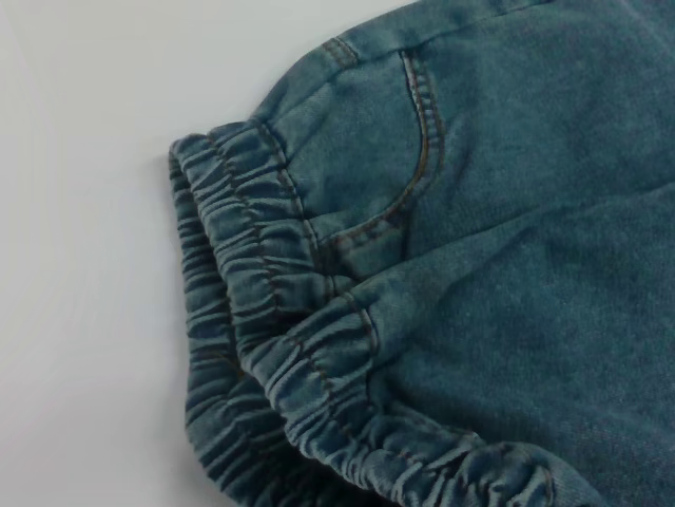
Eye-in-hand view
Roughly how far is pixel <518, 267> from pixel <154, 398> in the actual scene? Report lengths in cm.
=> My estimate is 15.5 cm.
Hey, which is nearer the camera, pixel <154, 398> or pixel <189, 117>?
=> The nearer one is pixel <154, 398>.
Quick check: how far is pixel <189, 117> from pixel <227, 482>? Report lengths in cm.
=> Close to 16.5 cm.
How much distance separates the camera from pixel <227, 482>? Report lengths in cm.
=> It's about 23.5 cm away.
What is the distance between the camera and pixel <124, 400>? Report lengths in cm.
=> About 25.5 cm.
Which one is less deep in the scene, pixel <173, 68> or pixel <237, 404>?
=> Pixel <237, 404> is in front.
Need depth of pixel <518, 267> from the camera. Report lengths in cm.
=> I'd estimate 26.2 cm.
Compute the norm of the vector from pixel <173, 68> to pixel <124, 400>. Report lengths in cm.
=> Close to 16.0 cm.
